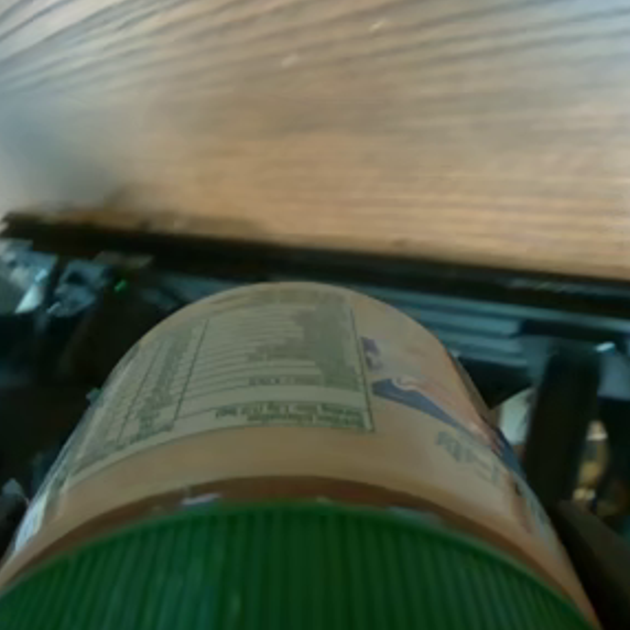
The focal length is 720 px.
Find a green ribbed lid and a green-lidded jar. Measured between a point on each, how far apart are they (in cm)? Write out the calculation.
Green ribbed lid: at (258, 587), depth ≈ 5.9 cm
Green-lidded jar: at (287, 523), depth ≈ 6.4 cm
Difference across the image ≈ 0.4 cm
Depth difference = 6.4 − 5.9 = 0.5 cm
Total distance = √(difference across the image² + depth difference²) = √(0.4² + 0.5²) = 0.6 cm
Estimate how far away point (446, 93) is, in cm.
22.3
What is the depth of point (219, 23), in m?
0.236
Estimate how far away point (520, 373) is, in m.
0.329
